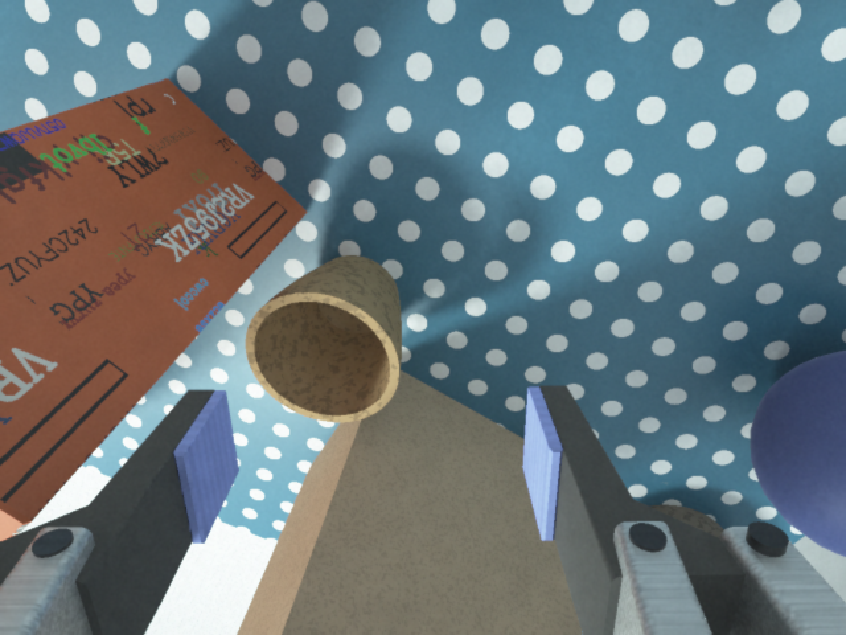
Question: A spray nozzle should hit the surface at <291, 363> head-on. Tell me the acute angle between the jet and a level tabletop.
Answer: around 10°

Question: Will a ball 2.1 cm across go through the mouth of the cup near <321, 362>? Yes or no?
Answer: yes

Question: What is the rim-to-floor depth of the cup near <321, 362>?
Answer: around 4.0 cm

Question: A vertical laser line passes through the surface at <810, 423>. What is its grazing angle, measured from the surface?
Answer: around 14°

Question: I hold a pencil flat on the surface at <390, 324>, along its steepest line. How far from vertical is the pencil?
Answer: around 8°

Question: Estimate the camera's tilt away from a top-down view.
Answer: around 33°

